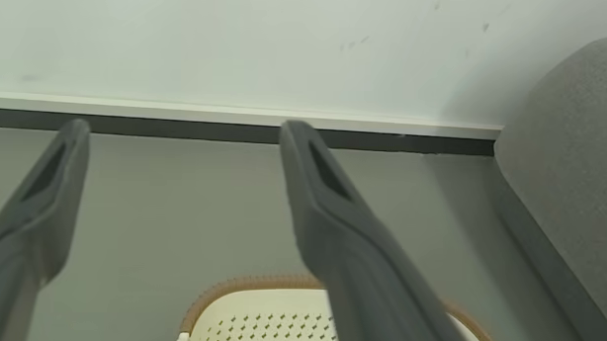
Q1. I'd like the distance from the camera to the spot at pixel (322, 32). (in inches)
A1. 28.3 in.

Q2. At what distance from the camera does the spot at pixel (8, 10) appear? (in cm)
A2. 56.6 cm.

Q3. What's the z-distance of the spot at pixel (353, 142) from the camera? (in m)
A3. 0.882 m.

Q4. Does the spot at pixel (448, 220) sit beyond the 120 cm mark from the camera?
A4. No.

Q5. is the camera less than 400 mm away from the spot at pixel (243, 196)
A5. No.

